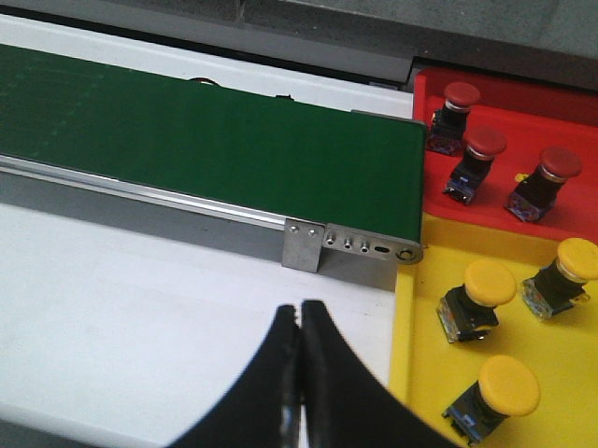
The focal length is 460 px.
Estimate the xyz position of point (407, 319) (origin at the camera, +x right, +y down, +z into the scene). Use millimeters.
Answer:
(89, 85, 368)

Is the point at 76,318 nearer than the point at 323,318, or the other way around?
the point at 323,318

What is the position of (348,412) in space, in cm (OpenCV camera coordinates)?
(0.8, 2.9, 6.8)

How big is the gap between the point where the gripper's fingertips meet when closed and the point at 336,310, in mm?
290

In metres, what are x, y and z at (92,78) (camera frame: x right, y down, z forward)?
(-0.205, -0.135, 0.467)

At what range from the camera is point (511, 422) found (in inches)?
13.64

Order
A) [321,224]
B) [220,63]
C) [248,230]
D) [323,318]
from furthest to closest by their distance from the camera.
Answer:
[220,63]
[248,230]
[321,224]
[323,318]

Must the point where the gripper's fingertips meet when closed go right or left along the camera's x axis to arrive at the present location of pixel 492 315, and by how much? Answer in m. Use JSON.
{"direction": "right", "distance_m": 0.148}

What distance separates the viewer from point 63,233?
16.95 inches

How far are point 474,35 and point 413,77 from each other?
3.57 inches

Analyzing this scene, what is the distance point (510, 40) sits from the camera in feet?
1.728

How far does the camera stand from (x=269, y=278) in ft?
1.363

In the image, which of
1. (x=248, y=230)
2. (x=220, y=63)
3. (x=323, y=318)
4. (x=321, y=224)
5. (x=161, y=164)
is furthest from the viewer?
(x=220, y=63)

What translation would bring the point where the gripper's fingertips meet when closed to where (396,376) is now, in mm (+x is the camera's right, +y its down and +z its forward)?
(71, 89, 226)

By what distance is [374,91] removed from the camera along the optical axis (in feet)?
1.995

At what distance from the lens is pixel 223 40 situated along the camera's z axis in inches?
24.51

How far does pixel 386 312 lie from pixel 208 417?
1.147 ft

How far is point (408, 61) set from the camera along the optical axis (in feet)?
1.914

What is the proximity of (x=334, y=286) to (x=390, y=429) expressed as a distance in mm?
354

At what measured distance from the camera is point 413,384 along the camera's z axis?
360mm

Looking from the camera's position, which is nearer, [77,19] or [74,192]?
[74,192]

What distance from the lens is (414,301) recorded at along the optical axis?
40.9 centimetres

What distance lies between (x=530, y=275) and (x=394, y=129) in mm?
187

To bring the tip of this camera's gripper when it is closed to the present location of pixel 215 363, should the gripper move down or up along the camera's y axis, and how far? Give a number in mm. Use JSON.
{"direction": "down", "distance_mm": 86}

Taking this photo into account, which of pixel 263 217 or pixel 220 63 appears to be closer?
pixel 263 217

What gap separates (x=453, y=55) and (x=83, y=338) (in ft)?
1.621

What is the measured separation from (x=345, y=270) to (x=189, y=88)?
0.240m
